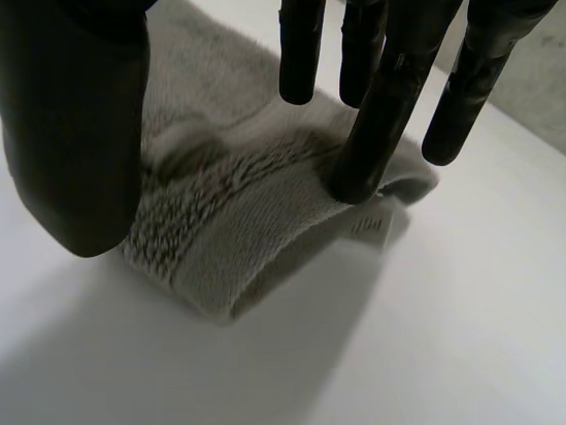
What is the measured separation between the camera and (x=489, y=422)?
170 mm

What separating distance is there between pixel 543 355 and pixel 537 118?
500mm

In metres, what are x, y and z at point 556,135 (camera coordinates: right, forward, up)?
(0.406, 0.591, 0.114)

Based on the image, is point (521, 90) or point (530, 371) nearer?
point (530, 371)

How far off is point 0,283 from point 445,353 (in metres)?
0.177

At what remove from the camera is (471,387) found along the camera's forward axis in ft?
0.580

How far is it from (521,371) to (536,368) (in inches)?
0.50

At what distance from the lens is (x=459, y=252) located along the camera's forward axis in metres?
0.239

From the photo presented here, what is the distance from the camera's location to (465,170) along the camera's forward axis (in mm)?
348

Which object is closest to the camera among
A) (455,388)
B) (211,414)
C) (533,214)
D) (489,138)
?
(211,414)

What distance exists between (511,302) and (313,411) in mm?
149

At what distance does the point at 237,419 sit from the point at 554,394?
16.4cm

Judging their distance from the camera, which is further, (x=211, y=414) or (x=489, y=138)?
(x=489, y=138)

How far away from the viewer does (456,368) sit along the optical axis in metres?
0.179

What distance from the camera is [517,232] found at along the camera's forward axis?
0.296 m

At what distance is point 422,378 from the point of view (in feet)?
0.552

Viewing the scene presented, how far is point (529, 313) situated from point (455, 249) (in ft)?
0.180

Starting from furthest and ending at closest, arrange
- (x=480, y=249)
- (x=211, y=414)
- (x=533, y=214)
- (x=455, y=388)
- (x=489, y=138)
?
(x=489, y=138) > (x=533, y=214) > (x=480, y=249) > (x=455, y=388) > (x=211, y=414)

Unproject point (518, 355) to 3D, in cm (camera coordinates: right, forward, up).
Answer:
(12.0, 20.2, -7.3)

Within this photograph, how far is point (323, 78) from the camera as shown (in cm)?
40.6

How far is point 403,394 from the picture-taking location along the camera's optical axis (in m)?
0.161

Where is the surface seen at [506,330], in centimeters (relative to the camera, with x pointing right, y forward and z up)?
(11.8, 21.0, -6.2)

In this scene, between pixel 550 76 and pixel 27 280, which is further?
pixel 550 76
